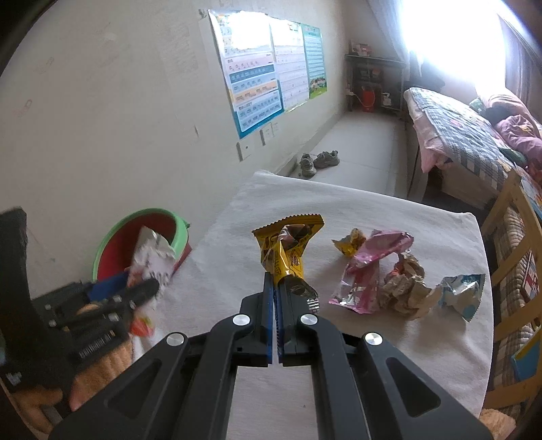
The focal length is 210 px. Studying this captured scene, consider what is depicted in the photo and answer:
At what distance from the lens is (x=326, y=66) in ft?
4.282

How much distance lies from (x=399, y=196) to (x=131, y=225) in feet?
3.945

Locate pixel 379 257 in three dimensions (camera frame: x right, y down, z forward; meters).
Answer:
(0.141, 0.038, 0.246)

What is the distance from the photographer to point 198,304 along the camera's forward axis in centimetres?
27.9

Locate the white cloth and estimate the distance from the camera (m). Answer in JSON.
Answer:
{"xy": [390, 217], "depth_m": 0.336}

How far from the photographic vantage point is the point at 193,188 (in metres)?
0.692

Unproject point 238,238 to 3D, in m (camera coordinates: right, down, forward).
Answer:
(-0.057, 0.017, 0.356)

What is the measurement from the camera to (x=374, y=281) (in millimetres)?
249

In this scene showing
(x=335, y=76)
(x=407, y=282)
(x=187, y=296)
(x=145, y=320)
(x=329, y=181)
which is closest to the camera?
(x=145, y=320)

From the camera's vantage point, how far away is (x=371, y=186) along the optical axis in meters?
1.079

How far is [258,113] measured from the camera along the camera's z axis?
0.855 meters

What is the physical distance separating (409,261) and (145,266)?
0.296 meters

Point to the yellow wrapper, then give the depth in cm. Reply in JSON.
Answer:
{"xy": [288, 250], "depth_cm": 13.8}

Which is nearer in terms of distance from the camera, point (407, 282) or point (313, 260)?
point (407, 282)

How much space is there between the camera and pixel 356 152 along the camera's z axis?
1362 millimetres

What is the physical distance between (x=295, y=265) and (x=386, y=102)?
2.686 m

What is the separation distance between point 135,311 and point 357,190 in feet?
1.359

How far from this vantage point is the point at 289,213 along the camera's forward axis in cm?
38.0

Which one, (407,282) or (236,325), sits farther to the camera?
(407,282)
